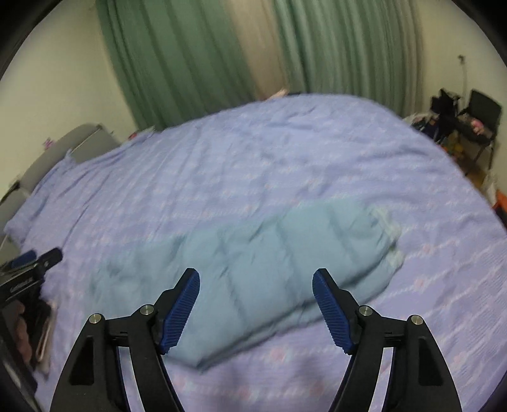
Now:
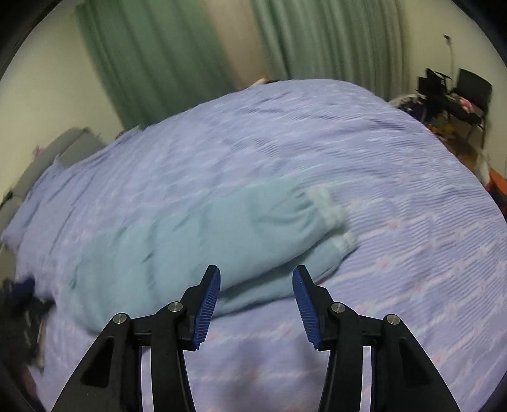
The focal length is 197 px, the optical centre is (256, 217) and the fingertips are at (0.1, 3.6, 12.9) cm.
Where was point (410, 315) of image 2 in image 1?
[441, 324]
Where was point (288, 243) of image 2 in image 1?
[368, 256]
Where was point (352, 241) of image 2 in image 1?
[401, 259]
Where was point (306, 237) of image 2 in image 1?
[380, 252]
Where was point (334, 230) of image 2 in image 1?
[390, 248]
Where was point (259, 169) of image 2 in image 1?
[307, 189]
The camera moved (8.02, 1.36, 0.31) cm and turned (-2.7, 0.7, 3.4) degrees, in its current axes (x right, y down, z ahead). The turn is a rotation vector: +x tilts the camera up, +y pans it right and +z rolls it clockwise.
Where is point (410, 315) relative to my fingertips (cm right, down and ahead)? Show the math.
In image 1: (441, 324)
Lens distortion: too large to triangulate
Depth ≈ 14.4 cm
Right of the camera ≈ 16.9 cm
Down from the camera ≈ 10.7 cm
Offset = (right, down, depth) - fingertips = (16.9, 10.7, 14.4) - (0.1, 3.6, 12.9) = (16.8, 7.1, 1.5) cm
Between the fingers? no
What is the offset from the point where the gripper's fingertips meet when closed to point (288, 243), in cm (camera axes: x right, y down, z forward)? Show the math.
In image 1: (368, 256)
Lens distortion: too large to triangulate
Depth ≈ 20.0 cm
Right of the camera ≈ 3.4 cm
Down from the camera ≈ 2.6 cm
Offset = (right, down, depth) - fingertips = (3.4, 2.6, 20.0) - (0.1, 3.6, 12.9) = (3.3, -1.0, 7.1) cm
Between the fingers? no
